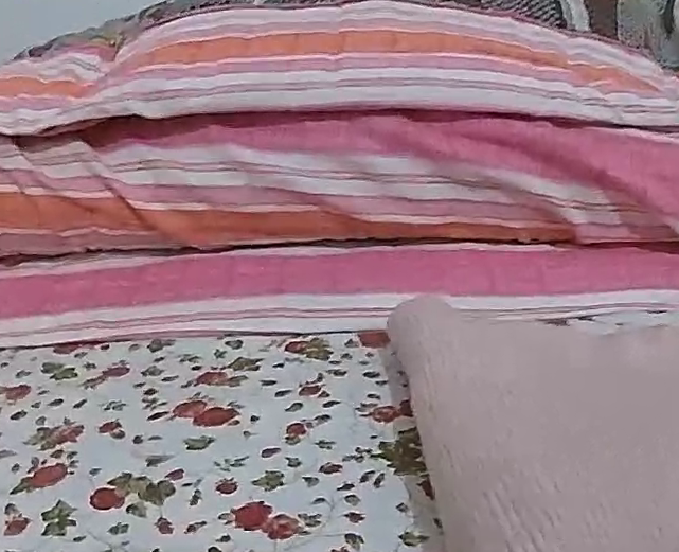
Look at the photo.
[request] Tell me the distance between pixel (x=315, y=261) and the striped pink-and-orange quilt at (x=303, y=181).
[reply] around 6.5 centimeters
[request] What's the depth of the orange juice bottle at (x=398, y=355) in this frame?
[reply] I can't find the orange juice bottle in this picture.
